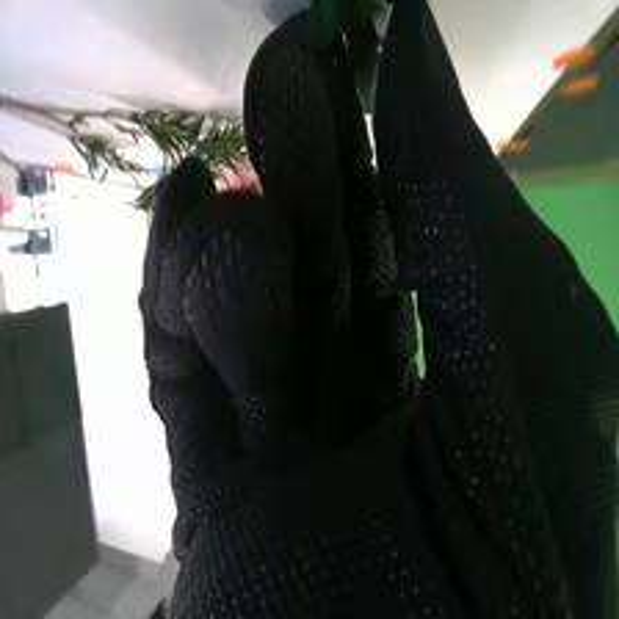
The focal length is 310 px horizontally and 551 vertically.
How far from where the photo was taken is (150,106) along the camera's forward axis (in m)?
0.147

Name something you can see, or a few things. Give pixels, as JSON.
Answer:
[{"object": "needle-leaved sprig", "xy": [194, 136]}]
